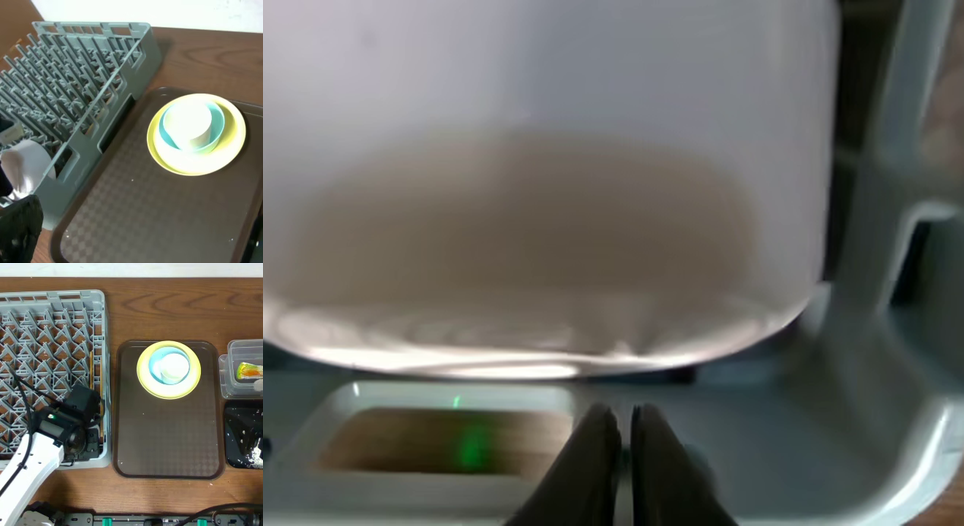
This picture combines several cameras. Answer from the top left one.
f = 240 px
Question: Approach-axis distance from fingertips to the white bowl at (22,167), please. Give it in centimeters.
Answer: That'd be 26.7 cm.

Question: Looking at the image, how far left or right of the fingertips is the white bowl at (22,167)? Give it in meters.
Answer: 0.229 m left or so.

